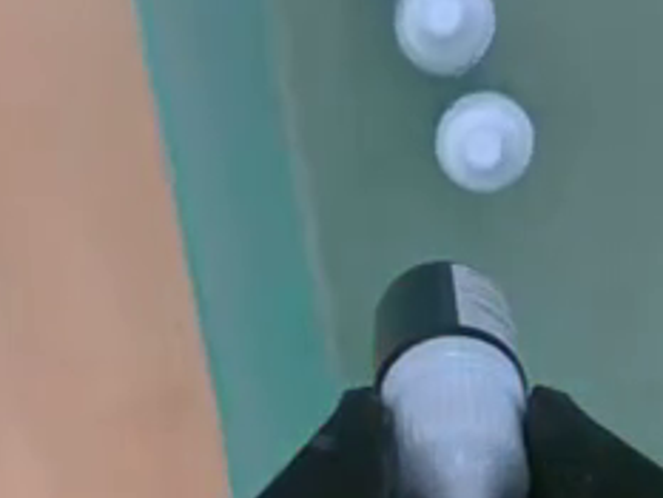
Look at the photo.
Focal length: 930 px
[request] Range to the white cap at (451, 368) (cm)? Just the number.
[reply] 10.0
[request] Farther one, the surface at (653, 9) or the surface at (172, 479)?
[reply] surface at (172, 479)
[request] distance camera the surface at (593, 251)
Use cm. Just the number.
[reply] 20.1
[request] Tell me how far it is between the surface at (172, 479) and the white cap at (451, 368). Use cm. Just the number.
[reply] 14.5
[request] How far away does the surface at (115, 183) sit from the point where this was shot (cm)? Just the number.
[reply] 21.4
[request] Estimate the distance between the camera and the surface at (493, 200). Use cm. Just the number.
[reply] 20.2
